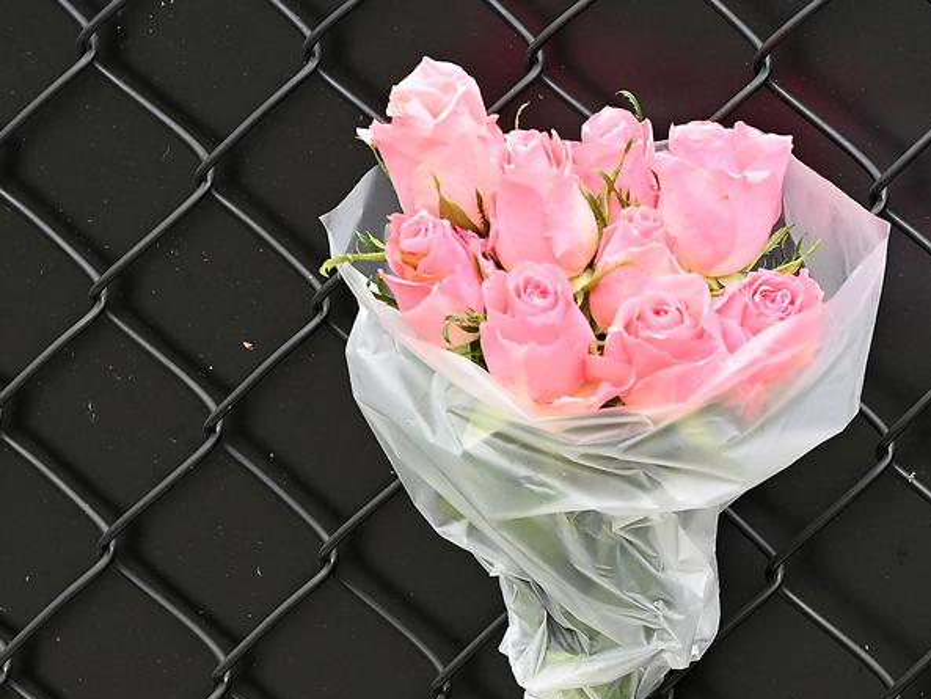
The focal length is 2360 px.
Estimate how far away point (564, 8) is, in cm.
81.2
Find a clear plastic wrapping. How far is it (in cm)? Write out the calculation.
Location: (608, 478)
Endpoints: (503, 647), (864, 212)
Size in pixels = √((864 − 503)² + (647 − 212)²) = 565 px
Actual size ≈ 18.1 cm
Distance from the camera = focal length × actual size ÷ size in pixels = 2360 × 18.1 ÷ 565 = 75.6 cm
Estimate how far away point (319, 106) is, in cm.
81.3
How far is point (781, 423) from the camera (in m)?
0.750
